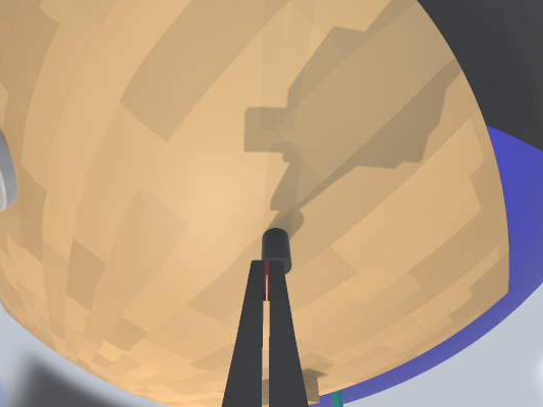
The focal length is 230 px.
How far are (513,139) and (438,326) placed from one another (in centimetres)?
134.1

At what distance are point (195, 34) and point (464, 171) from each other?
199mm

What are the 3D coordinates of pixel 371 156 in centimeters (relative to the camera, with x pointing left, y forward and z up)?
(-6.0, 12.9, 2.9)

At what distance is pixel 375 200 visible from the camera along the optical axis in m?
0.144

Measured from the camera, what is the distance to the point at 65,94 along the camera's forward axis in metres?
0.101

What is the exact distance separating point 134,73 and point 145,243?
0.124m

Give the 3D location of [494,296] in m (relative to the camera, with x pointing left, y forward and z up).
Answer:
(-0.372, 0.233, -0.151)

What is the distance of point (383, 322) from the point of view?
0.736 ft

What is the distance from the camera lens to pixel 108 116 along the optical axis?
11.3cm

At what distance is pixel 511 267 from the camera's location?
1307 millimetres

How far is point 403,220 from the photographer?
15.2 cm

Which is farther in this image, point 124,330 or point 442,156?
point 124,330

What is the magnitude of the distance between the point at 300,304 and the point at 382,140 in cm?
15.6

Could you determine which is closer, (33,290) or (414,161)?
(414,161)

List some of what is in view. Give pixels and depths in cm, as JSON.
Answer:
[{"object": "cap", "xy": [276, 247], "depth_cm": 13.6}]

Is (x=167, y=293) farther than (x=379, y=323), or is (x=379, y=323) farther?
(x=379, y=323)

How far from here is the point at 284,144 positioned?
126mm

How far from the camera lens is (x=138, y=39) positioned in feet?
0.300
